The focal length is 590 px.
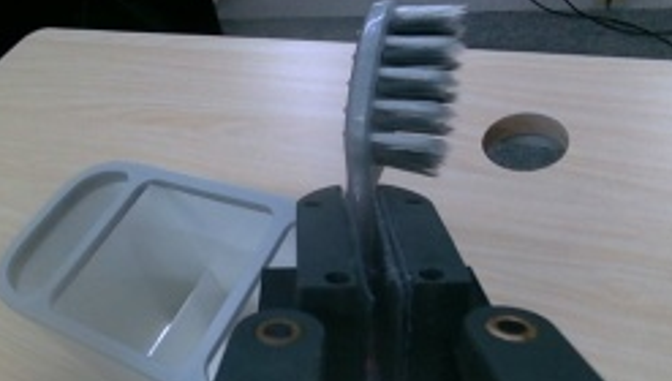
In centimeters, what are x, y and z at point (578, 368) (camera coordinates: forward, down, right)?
(6.4, 1.9, 2.6)

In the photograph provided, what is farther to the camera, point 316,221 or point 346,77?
point 346,77

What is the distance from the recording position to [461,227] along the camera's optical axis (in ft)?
1.105

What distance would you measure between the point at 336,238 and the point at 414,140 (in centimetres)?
1.9

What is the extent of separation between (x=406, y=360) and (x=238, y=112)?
0.395 metres

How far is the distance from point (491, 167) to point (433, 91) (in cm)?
27.8

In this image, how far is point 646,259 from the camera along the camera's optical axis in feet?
0.978

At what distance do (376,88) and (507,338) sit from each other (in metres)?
0.043

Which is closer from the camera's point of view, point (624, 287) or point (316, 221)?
point (316, 221)

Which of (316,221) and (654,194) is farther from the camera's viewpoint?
(654,194)

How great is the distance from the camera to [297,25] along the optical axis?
174.7 cm

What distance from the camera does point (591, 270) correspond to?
300 millimetres

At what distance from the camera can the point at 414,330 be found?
0.256ft

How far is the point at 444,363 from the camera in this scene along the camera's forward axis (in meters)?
0.080

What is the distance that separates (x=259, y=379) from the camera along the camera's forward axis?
6.2 centimetres

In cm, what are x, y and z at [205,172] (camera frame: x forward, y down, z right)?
(41.9, -1.3, -9.4)

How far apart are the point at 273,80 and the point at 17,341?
262 millimetres

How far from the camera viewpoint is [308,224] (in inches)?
3.77

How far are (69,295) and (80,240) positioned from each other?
0.033m

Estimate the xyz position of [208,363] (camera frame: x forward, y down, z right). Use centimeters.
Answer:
(18.6, 5.5, -4.1)

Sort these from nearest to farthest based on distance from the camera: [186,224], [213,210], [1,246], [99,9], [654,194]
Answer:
1. [213,210]
2. [186,224]
3. [654,194]
4. [1,246]
5. [99,9]

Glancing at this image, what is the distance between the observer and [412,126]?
3.63 inches

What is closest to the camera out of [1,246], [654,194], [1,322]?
[654,194]
